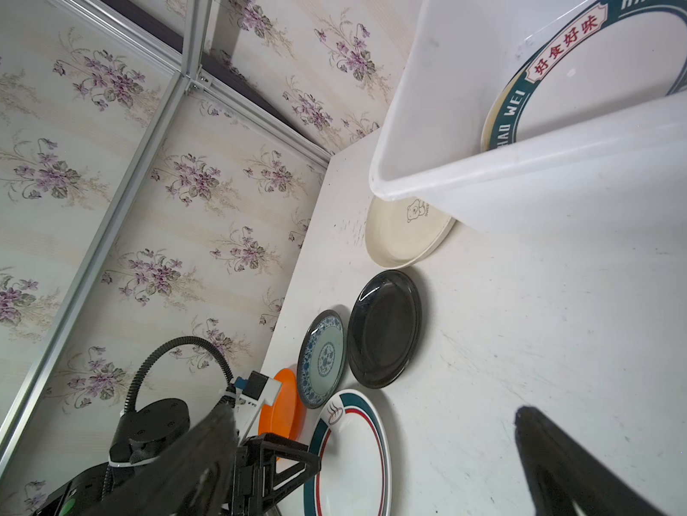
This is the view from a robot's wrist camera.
Operator: In this image, is the point at (302, 276) over 0.3m away from the camera? (Y/N)
Robot: Y
Operator: If you stretched a string from the point at (479, 397) straight to the point at (613, 246), how long would it be (m)?
Robot: approx. 0.167m
Operator: Which one is deeper in the image, the point at (135, 370) or the point at (479, 397)?
Robot: the point at (135, 370)
